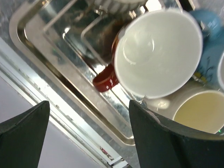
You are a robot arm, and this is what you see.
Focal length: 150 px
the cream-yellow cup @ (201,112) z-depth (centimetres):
26.3
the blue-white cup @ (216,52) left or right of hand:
right
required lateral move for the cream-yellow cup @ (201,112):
right
